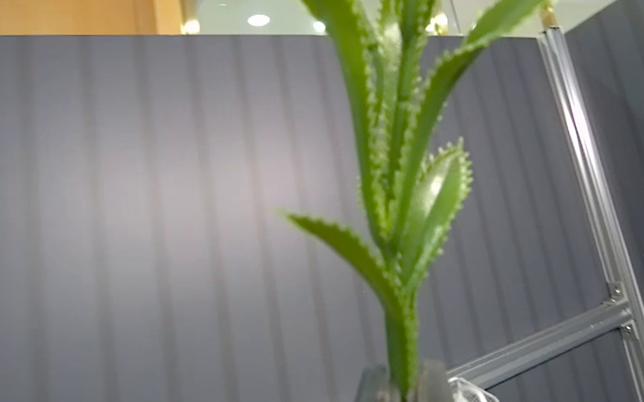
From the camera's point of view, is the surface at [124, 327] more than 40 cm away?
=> yes
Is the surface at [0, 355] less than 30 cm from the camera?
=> no
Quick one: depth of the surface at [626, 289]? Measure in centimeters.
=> Depth: 75 cm.
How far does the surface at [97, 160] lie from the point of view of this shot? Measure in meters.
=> It's roughly 0.56 m from the lens.
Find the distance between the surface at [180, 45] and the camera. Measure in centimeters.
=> The depth is 61 cm.
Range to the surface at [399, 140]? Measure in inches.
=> Roughly 3 in.
